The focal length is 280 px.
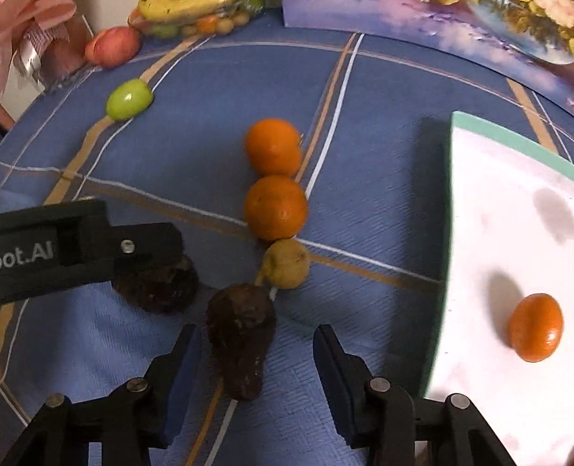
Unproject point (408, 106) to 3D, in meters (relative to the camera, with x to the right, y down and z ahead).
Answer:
(0.102, -0.106, 0.203)

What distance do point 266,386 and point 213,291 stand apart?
6.0 cm

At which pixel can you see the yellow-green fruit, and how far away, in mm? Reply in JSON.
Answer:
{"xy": [286, 263], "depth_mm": 136}

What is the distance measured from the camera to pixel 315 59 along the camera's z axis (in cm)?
24.7

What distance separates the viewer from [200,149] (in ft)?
0.667

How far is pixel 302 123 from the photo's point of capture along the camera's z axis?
0.204 meters

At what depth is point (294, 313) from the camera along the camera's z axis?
0.467ft

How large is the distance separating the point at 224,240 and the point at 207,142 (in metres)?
0.089

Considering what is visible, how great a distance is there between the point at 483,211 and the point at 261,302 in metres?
0.152

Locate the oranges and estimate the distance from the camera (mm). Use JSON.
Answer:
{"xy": [273, 147], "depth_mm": 158}

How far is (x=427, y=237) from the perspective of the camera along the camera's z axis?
154mm

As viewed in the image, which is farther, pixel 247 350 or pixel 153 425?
pixel 247 350

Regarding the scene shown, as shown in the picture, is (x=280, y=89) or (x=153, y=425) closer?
(x=153, y=425)

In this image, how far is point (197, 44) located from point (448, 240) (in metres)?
0.371

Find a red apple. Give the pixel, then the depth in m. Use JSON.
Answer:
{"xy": [114, 47], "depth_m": 0.298}

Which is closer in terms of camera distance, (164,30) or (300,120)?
(300,120)

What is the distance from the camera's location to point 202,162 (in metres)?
0.197

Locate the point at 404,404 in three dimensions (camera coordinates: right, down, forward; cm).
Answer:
(3.5, 4.7, 6.5)

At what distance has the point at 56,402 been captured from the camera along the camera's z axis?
0.167 feet

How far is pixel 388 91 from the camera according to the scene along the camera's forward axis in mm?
212

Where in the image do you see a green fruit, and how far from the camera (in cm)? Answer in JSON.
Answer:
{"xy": [129, 99], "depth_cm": 22.3}
